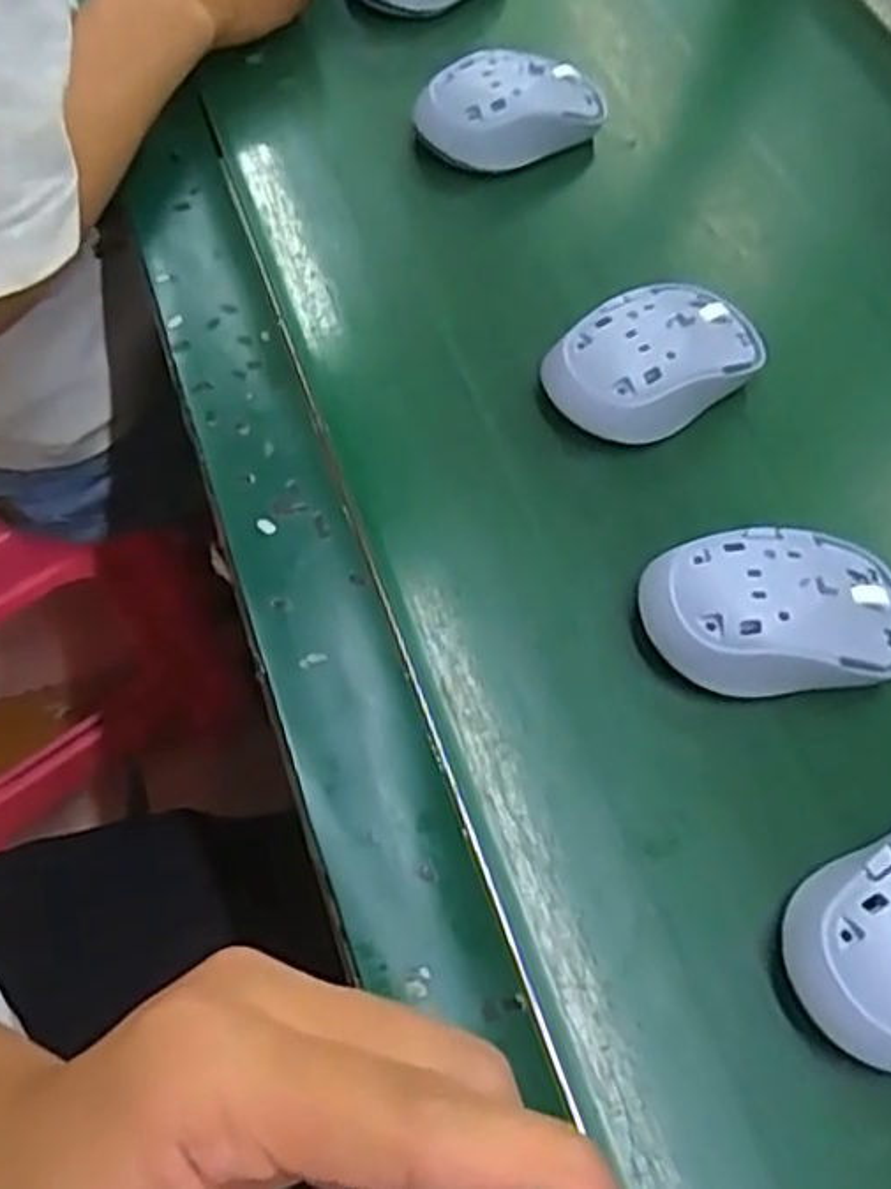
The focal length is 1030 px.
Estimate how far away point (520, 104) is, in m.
0.506
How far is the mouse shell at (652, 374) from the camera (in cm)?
45.1
